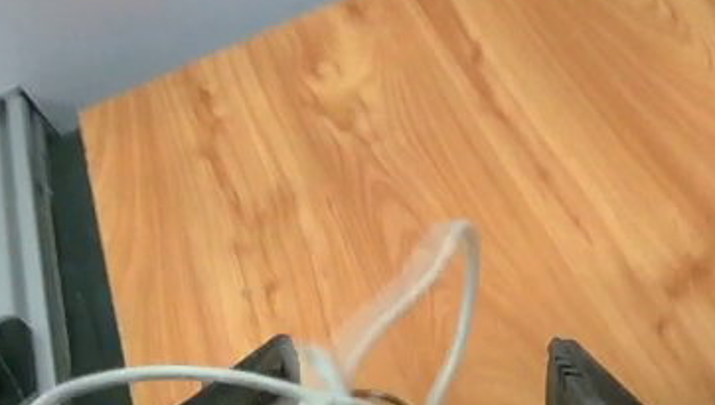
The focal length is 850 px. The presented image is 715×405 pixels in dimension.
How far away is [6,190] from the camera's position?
23.20 inches

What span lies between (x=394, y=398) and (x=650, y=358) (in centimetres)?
12.5

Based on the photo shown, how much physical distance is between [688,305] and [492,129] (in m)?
0.16

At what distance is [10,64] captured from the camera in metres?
0.64

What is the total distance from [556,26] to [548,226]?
0.521 ft

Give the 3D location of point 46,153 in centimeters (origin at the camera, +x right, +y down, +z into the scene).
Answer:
(-21.5, -3.3, 62.5)

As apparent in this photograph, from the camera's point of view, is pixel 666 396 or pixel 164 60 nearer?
pixel 666 396

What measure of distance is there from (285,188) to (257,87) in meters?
0.10

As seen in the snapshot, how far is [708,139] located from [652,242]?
0.247 ft

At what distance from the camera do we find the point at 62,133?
681 mm

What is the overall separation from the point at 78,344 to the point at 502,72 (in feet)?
0.98

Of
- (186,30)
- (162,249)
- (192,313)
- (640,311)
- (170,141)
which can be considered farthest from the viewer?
(186,30)

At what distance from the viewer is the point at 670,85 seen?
1.582 feet

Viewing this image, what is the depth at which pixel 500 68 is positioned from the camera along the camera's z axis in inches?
20.91

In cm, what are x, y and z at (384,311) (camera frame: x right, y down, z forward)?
(1.5, 5.7, 44.3)

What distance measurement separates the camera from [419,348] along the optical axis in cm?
42.3

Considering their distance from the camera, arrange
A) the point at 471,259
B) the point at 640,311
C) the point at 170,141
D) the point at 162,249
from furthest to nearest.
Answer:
the point at 170,141 > the point at 162,249 > the point at 471,259 > the point at 640,311

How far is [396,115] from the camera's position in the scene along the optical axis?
0.53 m

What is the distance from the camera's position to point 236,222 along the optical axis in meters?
0.51

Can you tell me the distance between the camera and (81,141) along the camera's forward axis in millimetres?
624

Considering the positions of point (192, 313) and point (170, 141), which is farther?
point (170, 141)

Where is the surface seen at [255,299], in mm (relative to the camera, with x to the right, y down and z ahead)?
(-54, 53, 472)
